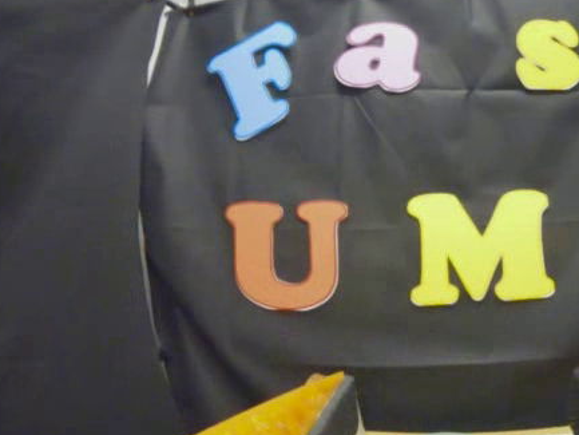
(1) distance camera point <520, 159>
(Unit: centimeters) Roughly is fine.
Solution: 67 cm
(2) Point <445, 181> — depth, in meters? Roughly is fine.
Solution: 0.72 m
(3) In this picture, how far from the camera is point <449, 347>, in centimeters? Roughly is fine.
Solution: 71 cm
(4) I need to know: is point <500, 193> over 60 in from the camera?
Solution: no
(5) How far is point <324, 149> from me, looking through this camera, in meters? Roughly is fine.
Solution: 0.80 m
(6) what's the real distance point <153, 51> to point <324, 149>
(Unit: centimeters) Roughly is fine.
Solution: 53 cm
